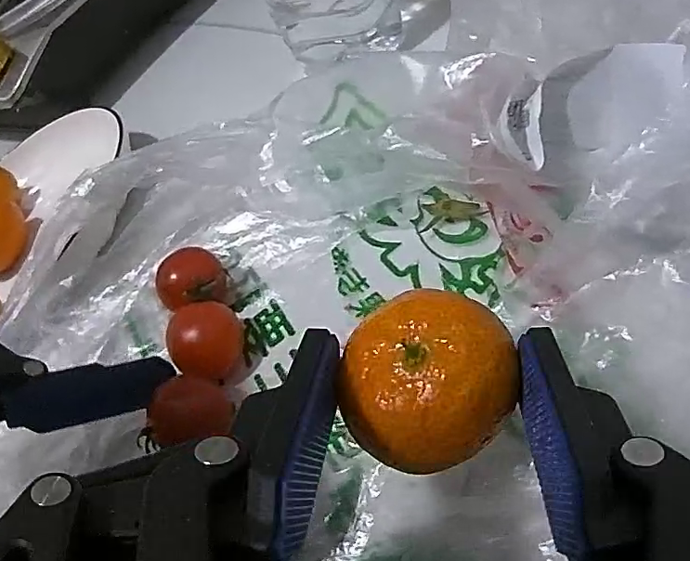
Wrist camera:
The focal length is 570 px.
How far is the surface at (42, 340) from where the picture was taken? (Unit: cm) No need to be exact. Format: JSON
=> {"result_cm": 22}
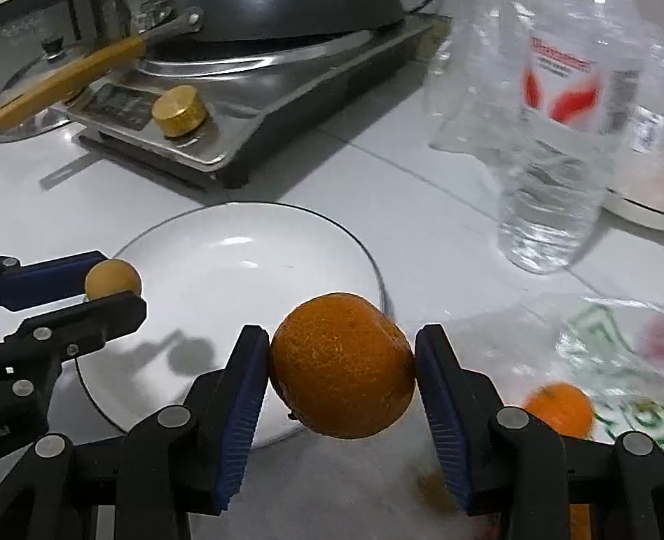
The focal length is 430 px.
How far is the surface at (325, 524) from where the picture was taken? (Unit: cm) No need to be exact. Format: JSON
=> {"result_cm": 17}
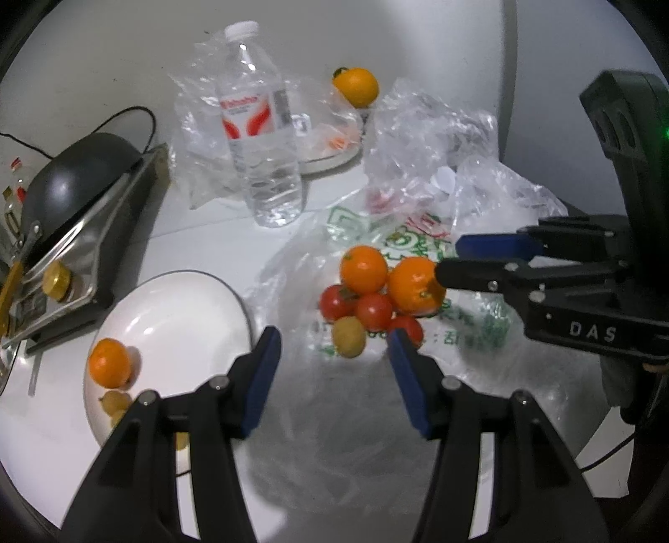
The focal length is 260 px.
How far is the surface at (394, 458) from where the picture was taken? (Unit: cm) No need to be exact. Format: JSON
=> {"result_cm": 12}
